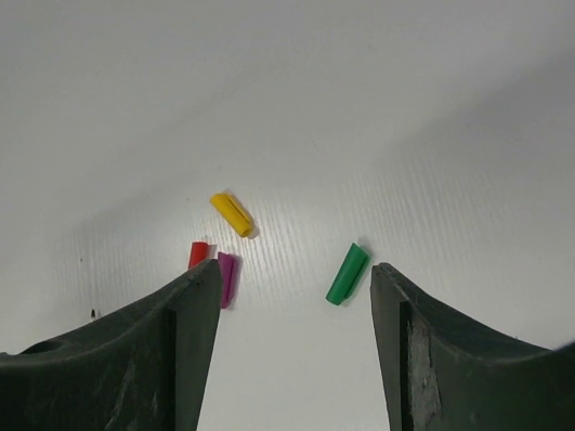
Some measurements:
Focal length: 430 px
distance camera to the point at 340,288 - 0.279 m
the point at 159,193 z-depth - 0.372 m
more distant of the point at 159,425 / the point at 40,156 - The point at 40,156
the point at 514,83 distance from lens - 0.259 m
the point at 103,130 minus the point at 496,313 depth - 0.175 m
